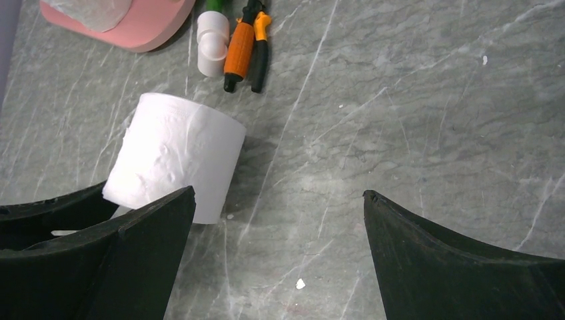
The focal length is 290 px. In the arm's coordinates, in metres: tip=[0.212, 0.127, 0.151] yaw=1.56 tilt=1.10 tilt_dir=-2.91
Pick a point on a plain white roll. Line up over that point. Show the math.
Plain white roll: at (183, 139)
Spot straight below the gripper: (347, 202)
Offset right in the image ≈ -0.112 m
Offset up in the image ≈ 0.051 m
Image right, in the arm's axes = (cos(yaw), sin(yaw)) = (cos(1.56), sin(1.56)) = (0.011, 1.000)
Image up, in the arm's axes = (-sin(yaw), cos(yaw)) = (-1.000, 0.011)
Move = offset right · image right + offset up · image up = -0.112 · (0.011, 1.000) + 0.051 · (-1.000, 0.011) = (-0.052, -0.111) m
New position = tip + move = (0.212, 0.127) + (-0.052, -0.111) = (0.160, 0.016) m
Length of the move = √((-0.052)² + (-0.111)²) = 0.123 m
Lined up to begin with (within 0.02 m)? 0.123 ≥ 0.02, so no
